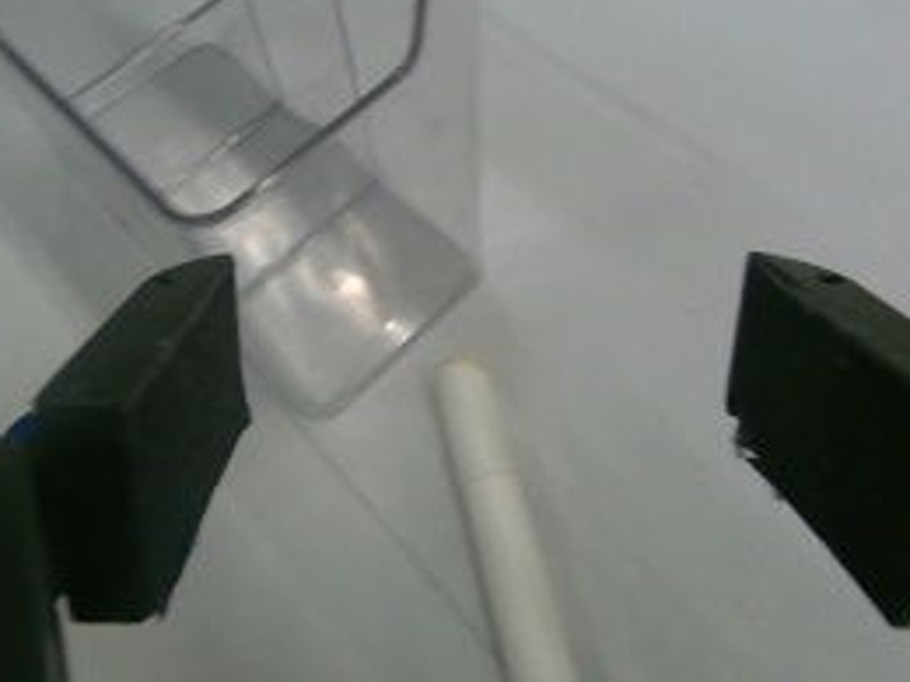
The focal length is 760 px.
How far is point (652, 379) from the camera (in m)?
0.177
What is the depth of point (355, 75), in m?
0.175
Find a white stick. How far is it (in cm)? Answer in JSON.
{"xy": [505, 540], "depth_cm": 15.3}
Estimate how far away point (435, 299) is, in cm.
19.0
